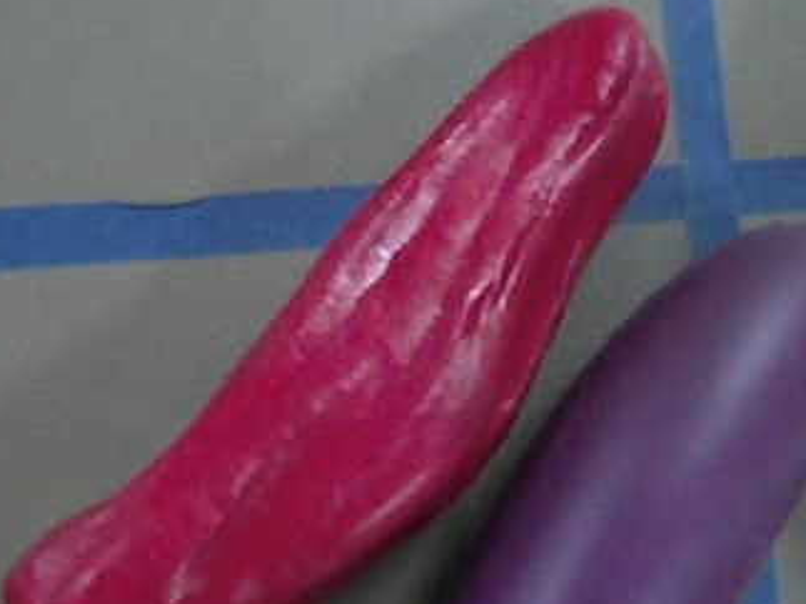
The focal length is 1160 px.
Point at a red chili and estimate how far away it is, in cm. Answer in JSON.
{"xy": [378, 390], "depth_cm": 16.1}
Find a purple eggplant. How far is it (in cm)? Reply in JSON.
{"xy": [635, 527], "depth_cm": 16.7}
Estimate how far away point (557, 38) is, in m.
0.180
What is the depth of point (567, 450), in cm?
17.7
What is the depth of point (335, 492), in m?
0.157
